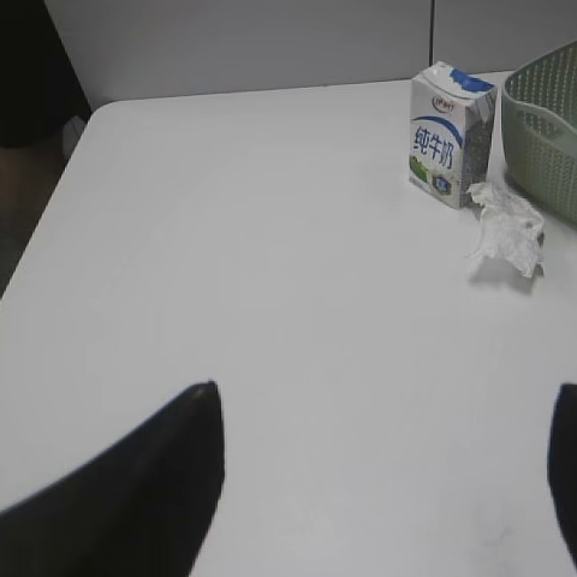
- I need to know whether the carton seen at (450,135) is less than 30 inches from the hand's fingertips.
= yes
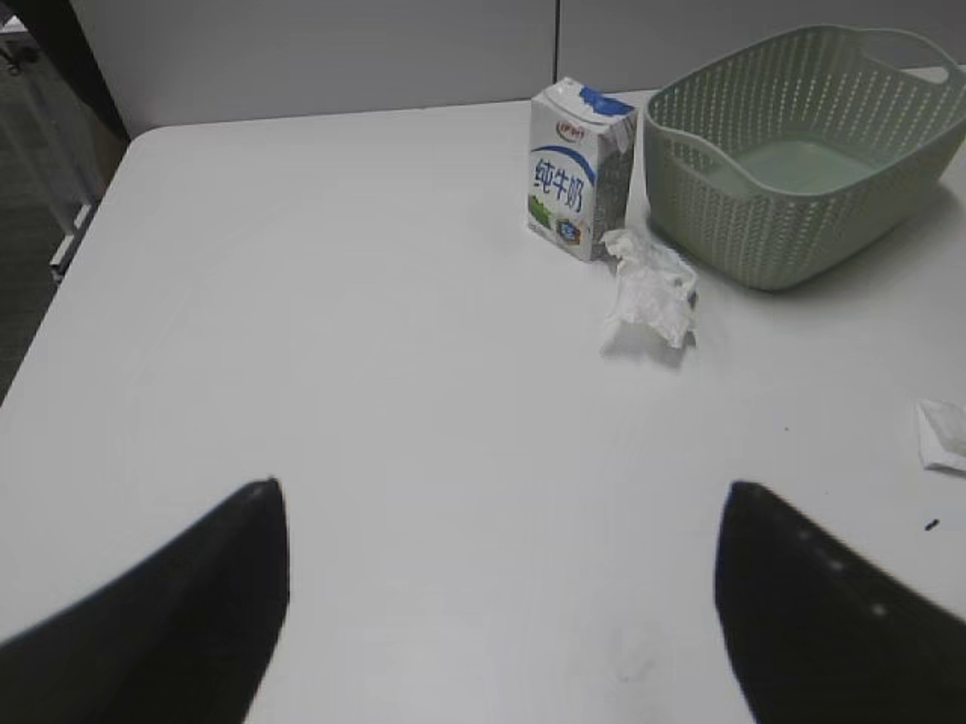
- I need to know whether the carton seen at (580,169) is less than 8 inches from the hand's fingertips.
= no
